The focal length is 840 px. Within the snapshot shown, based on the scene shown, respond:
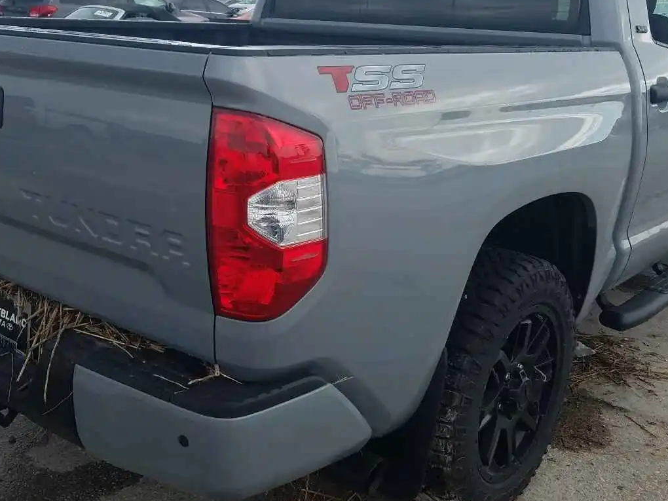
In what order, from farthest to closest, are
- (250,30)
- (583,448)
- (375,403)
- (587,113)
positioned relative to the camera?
1. (250,30)
2. (583,448)
3. (587,113)
4. (375,403)

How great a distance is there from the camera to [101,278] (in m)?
2.11

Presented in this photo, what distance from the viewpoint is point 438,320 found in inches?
88.0

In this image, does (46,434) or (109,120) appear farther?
(46,434)

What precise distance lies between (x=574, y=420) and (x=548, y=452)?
315 millimetres

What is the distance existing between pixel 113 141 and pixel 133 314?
43 centimetres

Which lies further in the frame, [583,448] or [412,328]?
[583,448]

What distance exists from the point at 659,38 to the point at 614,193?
87 cm

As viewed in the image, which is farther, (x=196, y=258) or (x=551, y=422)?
(x=551, y=422)

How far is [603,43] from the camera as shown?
312cm

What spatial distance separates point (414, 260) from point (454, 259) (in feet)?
0.57

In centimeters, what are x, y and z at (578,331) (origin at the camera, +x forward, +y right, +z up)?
(452, 131, -43)

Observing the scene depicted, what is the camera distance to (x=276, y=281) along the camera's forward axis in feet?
6.01

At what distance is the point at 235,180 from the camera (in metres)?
1.78

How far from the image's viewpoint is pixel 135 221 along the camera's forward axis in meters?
1.95

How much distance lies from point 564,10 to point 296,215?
1927mm

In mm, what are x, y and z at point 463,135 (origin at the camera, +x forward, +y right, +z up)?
(2218, 342, 303)

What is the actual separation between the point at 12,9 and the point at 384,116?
48.6ft

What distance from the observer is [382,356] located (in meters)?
2.11

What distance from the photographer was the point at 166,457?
190 centimetres

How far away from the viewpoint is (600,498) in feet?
9.91

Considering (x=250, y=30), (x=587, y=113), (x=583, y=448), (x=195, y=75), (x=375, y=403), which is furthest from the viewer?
(x=250, y=30)

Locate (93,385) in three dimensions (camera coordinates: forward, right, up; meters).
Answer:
(2.00, -0.57, -0.32)
